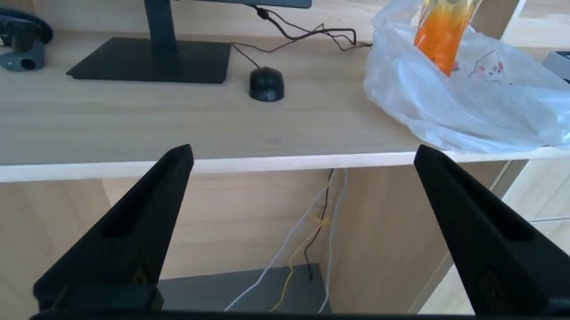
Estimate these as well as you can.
Which direction, left or right, in the image should the orange bottle at (446, 13) be carried to place it onto the mouse? Answer: Left
Suppose a hand passes sideways just in front of the lens, blocking the mouse later than the orange bottle at (446, 13). From which side, left or right, did it enter? Answer: Right
If a spotlight crossed the photo starting at the right edge, would it light the bag at (493, 109) before or after lighting the centre? Answer: Before
